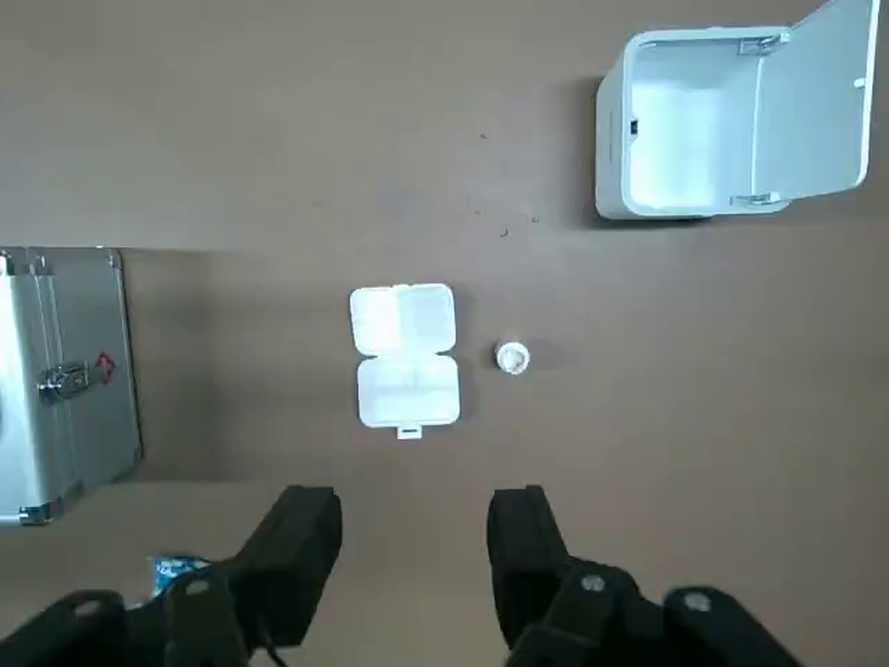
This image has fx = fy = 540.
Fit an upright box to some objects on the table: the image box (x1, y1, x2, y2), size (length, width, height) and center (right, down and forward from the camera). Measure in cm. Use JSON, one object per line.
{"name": "small white plastic case", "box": [350, 283, 460, 439], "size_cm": [16.1, 10.8, 2.5], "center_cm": [-4.1, 2.8, 58.9]}

